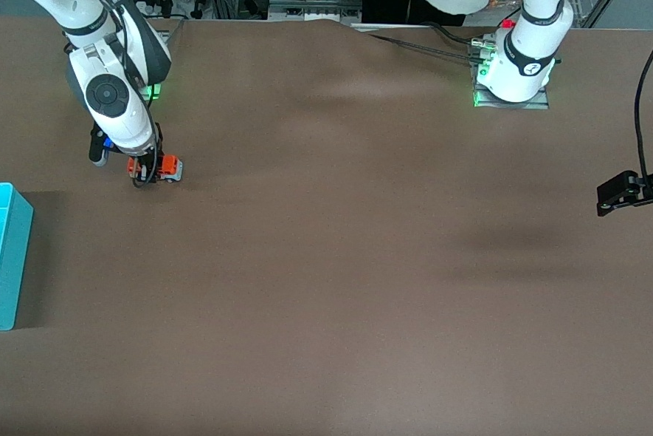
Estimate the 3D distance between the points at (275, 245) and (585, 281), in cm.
71.1
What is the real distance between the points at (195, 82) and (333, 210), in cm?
51.5
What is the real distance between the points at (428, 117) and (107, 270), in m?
0.870
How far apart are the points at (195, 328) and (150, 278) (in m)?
0.161
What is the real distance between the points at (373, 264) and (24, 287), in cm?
79.2
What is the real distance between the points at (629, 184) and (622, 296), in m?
0.591
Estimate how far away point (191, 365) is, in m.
1.031
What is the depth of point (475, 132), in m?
1.211
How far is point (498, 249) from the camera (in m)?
1.118
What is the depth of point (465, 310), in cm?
106.7
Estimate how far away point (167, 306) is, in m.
1.073
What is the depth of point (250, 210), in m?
1.148
